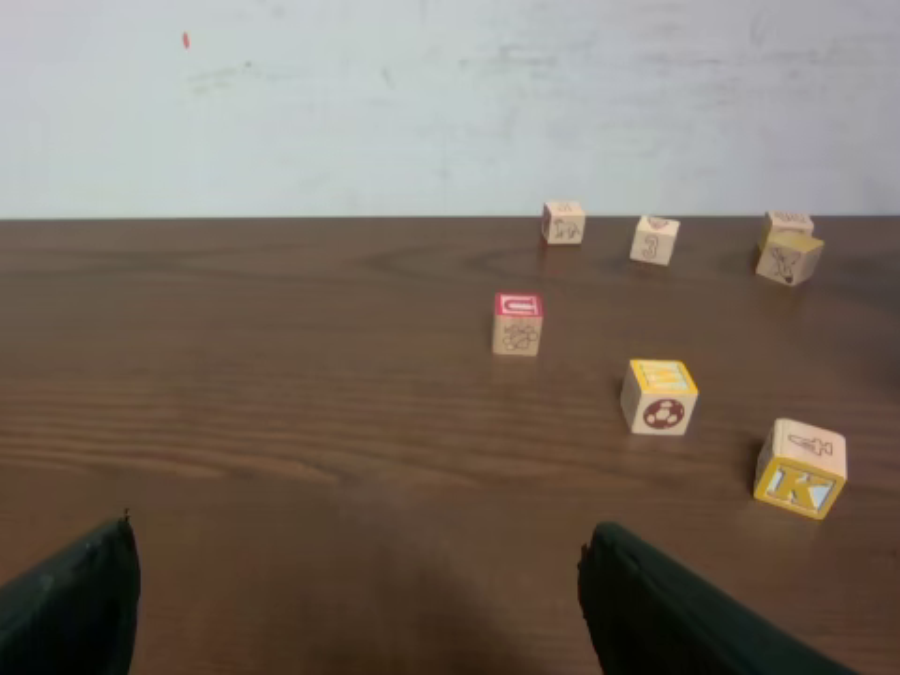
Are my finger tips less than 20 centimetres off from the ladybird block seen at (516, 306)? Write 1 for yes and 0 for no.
0

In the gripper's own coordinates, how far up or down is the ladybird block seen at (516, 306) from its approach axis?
down 8.4 centimetres

